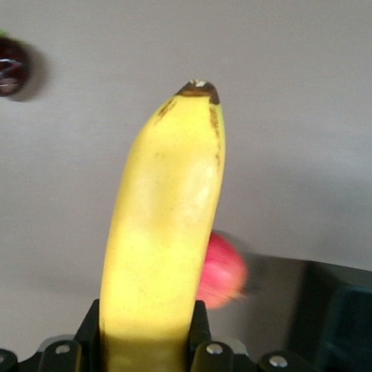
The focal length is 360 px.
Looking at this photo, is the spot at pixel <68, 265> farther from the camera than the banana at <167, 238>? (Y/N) Y.
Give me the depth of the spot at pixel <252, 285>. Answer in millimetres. 427 mm.
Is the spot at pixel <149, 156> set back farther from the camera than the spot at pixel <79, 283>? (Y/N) N.
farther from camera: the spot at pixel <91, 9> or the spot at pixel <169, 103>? The spot at pixel <91, 9>.
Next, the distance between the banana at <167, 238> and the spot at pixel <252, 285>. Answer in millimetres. 339 mm.
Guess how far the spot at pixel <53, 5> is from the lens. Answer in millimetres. 386 mm.
